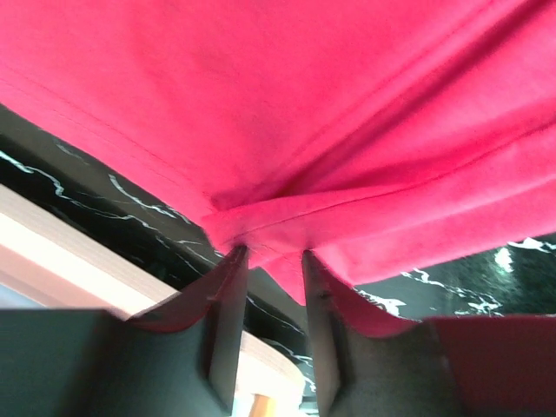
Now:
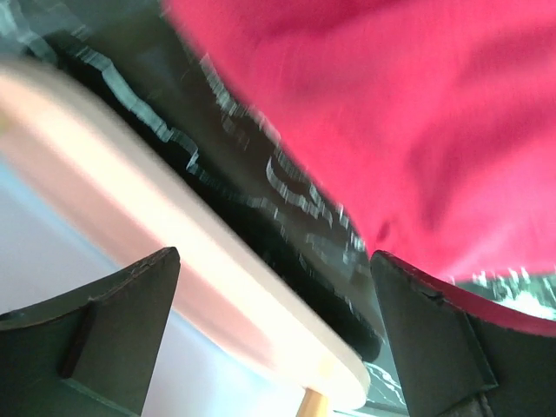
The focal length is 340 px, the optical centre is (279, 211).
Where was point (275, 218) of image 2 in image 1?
[149, 230]
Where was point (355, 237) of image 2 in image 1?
hidden
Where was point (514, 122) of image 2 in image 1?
[249, 93]
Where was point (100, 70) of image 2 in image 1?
out of view
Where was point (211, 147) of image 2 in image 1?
[65, 174]
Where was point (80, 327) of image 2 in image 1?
on the gripper
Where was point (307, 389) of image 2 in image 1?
[255, 395]
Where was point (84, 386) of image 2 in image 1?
on the gripper
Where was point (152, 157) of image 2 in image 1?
[14, 195]
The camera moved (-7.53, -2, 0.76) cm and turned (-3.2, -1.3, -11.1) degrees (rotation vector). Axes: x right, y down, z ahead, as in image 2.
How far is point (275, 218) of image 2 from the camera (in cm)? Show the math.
Match in image 1: (149, 230)
Lens distortion: small
With the camera's turn undone = (149, 230) rotated by (3.2, 1.3, 11.1) degrees = (158, 187)
Parallax in x = 158 - 275 = -117 px
Pixels from centre = 158 - 279 = -121 px
Depth = (focal length · move right - pixels from centre · move ahead) / parallax = (340 · (-7.53) - (-121) · 0.76) / (-117) = (-2560.2 - (-91.96)) / (-117) = -2468.24 / (-117) = 21.1 cm
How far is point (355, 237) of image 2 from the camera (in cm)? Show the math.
Match in image 1: hidden, so can't triangulate
Estimated depth ≈ 18.7 cm
